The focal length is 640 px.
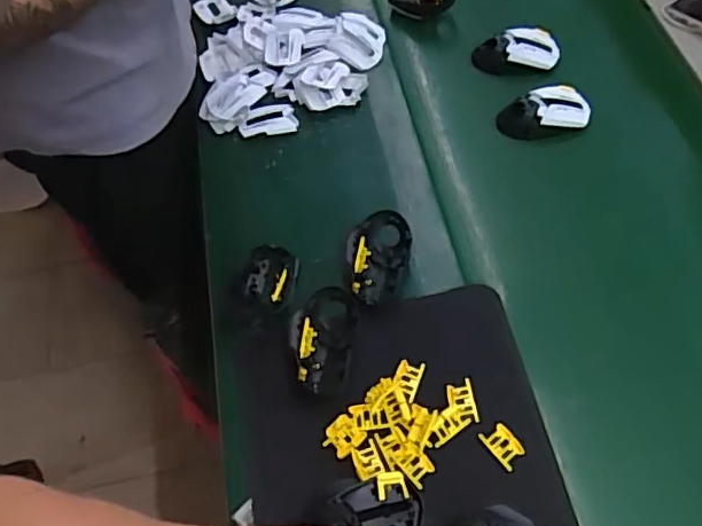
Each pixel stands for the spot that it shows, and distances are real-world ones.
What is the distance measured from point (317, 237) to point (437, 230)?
15.2 centimetres

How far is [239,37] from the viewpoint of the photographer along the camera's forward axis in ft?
3.335

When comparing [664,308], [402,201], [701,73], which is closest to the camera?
[664,308]

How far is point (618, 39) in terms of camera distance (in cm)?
111.9

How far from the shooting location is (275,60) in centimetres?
98.5

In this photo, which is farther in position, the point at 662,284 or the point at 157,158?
the point at 157,158

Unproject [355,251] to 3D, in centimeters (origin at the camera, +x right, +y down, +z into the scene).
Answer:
(0.5, -1.4, 76.2)

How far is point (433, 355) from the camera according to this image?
698 millimetres

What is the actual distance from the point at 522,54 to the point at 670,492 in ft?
2.019

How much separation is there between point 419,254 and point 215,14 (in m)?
0.607

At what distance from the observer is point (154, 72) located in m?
0.857

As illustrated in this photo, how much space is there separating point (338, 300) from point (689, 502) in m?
0.428

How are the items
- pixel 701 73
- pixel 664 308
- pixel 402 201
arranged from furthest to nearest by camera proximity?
pixel 701 73 → pixel 402 201 → pixel 664 308

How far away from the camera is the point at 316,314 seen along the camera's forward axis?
2.370 ft

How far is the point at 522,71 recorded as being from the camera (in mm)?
936

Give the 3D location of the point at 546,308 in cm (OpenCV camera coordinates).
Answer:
(22.6, 5.3, 72.9)

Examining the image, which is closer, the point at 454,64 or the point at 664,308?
the point at 664,308

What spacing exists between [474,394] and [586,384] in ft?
0.453

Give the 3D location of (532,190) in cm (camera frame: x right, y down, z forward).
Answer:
(23.3, -9.2, 80.8)

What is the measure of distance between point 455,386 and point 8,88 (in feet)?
1.895

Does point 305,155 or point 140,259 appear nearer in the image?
point 305,155

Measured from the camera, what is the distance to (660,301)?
27.22 inches

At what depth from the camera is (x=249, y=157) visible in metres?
0.904
